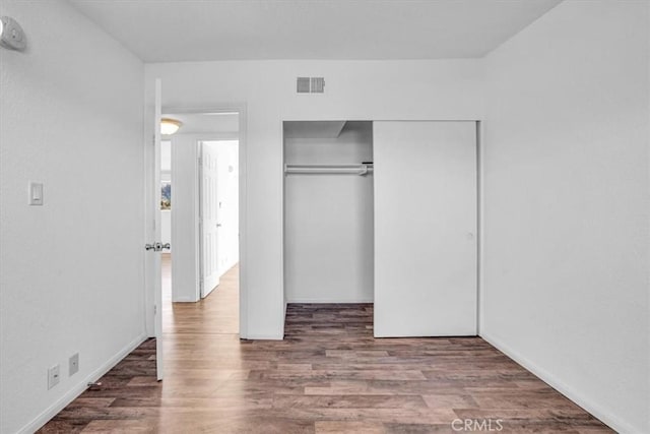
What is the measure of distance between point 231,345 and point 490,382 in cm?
205

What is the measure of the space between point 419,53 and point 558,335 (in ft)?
7.99

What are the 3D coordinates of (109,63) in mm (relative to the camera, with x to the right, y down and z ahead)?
(-1629, -1158, 2748)

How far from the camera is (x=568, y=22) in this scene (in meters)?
2.30

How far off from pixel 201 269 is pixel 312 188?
1.81m

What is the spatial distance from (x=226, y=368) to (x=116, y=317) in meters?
0.96

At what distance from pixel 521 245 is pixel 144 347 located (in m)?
3.20

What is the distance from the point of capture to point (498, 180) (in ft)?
10.2

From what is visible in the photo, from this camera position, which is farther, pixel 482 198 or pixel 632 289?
pixel 482 198

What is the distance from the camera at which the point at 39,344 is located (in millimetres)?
2002

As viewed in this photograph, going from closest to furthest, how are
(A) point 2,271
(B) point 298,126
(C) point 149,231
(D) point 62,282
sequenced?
(A) point 2,271 < (D) point 62,282 < (C) point 149,231 < (B) point 298,126

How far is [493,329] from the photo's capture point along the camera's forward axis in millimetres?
3184

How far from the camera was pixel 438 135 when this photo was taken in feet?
11.0

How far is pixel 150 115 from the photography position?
330cm

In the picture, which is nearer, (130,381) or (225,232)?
(130,381)

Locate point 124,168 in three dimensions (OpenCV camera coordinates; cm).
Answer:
(-163, -40, 296)

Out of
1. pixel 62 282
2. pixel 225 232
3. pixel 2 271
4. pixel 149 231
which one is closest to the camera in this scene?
pixel 2 271

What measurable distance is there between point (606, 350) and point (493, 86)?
2187 millimetres

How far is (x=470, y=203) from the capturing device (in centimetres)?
335

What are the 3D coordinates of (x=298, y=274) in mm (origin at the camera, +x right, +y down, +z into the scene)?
(-338, 727, 4570)

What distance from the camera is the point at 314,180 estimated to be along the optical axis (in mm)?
4551

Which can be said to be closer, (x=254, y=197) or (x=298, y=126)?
(x=254, y=197)

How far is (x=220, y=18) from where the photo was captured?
8.32 ft
